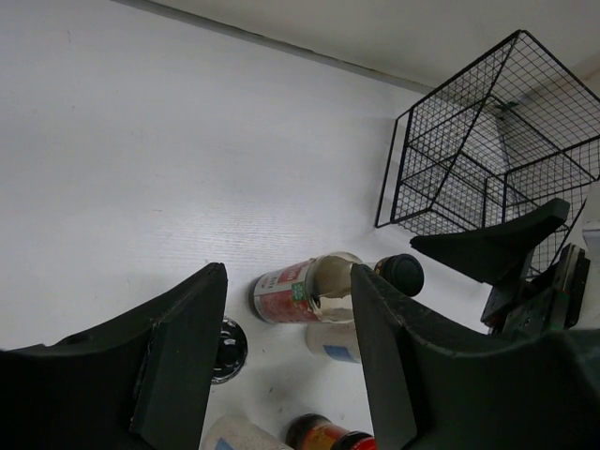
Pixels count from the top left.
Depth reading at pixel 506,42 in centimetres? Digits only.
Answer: 47.9
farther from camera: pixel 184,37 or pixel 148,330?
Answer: pixel 184,37
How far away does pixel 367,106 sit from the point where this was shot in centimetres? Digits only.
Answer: 63.6
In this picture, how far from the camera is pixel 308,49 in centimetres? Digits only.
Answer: 60.2
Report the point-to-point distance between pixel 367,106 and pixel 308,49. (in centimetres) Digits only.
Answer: 13.7
